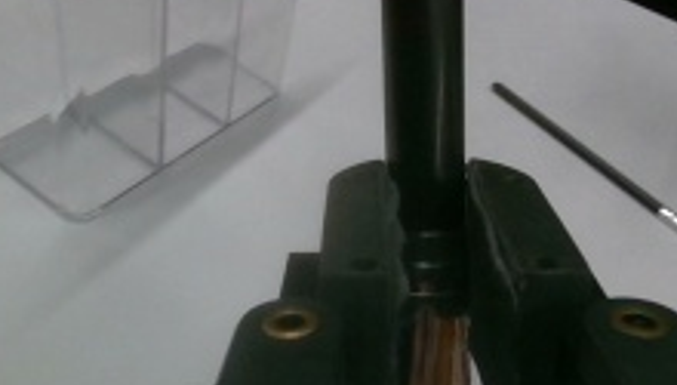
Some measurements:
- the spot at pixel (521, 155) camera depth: 34 centimetres
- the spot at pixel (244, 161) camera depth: 30 centimetres
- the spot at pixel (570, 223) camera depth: 31 centimetres
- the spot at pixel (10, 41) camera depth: 21 centimetres
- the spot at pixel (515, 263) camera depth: 7 centimetres
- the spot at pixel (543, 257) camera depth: 8 centimetres
